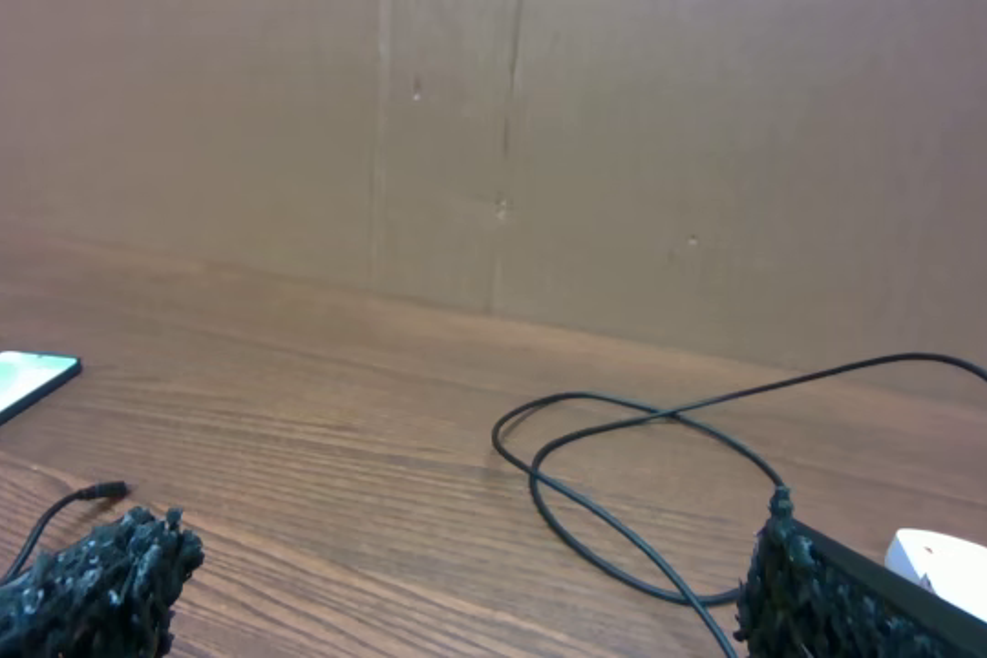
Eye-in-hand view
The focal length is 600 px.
Query: Depth to the white plug, please. Tell me briefly.
Result: Its depth is about 32.1 cm.
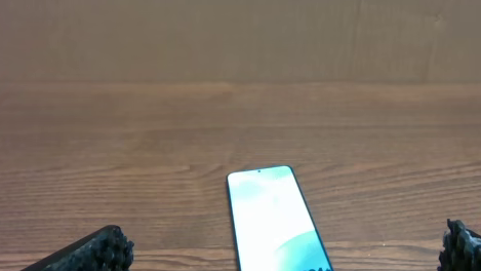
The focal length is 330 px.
Query: Depth to the phone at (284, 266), please. Tell me briefly.
Result: Its depth is about 27.3 cm.
